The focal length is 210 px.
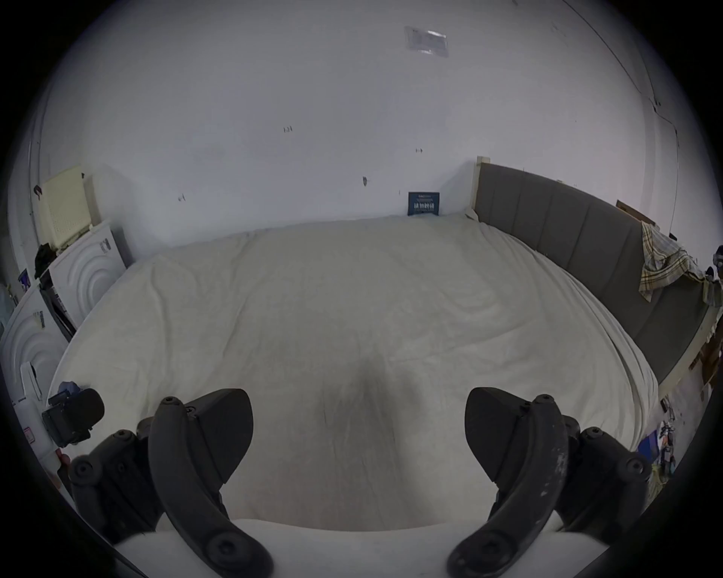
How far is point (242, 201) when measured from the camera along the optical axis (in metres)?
0.889

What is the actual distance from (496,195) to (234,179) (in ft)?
4.018

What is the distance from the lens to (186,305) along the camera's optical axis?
464mm

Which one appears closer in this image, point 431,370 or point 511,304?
point 431,370

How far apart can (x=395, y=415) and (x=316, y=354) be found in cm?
17.0

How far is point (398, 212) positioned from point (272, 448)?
1.076 m

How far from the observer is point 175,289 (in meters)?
0.526

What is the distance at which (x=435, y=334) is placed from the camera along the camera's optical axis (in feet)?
1.264

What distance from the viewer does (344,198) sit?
3.192 feet

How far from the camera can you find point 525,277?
0.497 metres

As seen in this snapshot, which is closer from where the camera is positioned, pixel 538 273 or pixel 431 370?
pixel 431 370

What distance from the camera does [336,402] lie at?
290 millimetres

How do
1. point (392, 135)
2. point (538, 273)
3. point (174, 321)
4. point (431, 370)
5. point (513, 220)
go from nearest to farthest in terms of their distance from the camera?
point (431, 370) → point (174, 321) → point (538, 273) → point (513, 220) → point (392, 135)

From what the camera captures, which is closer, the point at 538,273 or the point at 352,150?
the point at 538,273

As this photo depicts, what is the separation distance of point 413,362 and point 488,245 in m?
0.577

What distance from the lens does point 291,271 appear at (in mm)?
584

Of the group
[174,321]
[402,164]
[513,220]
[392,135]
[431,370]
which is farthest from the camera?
[402,164]

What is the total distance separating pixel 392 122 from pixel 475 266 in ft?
2.493

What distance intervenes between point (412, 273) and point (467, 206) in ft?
2.669

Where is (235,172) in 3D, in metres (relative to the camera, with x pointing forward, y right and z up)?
(0.805, -0.604, 0.557)

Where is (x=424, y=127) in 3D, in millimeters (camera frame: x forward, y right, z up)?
(803, 301, 780)

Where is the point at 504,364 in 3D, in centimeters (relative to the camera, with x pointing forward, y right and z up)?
(31.4, 25.7, -13.4)

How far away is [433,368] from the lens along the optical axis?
1.074ft
